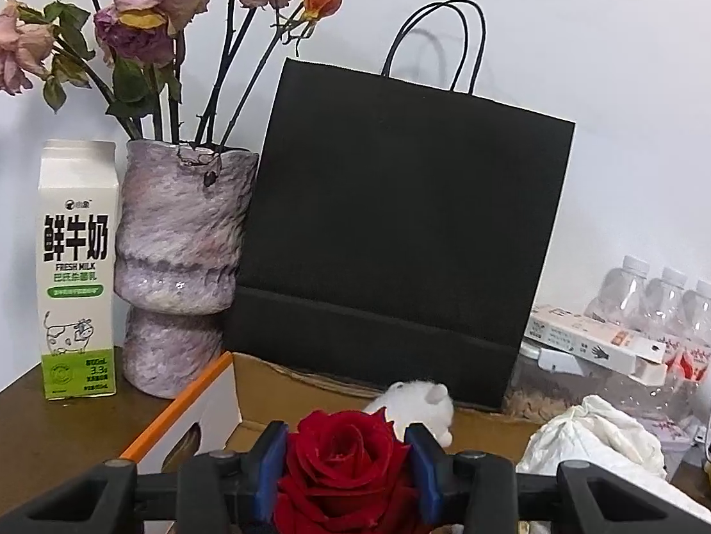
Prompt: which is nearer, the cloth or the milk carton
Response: Depth-wise, of the cloth and the milk carton, the nearer is the cloth.

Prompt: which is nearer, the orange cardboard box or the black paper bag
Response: Depth-wise, of the orange cardboard box and the black paper bag, the nearer is the orange cardboard box.

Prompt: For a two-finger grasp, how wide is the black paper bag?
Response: The width of the black paper bag is 24.9 cm.

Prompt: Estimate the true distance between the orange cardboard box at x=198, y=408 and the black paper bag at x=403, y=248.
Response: Between the orange cardboard box and the black paper bag, the distance is 20.6 cm.

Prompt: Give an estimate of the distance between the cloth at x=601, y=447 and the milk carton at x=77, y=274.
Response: The distance separating the cloth and the milk carton is roughly 39.5 cm.

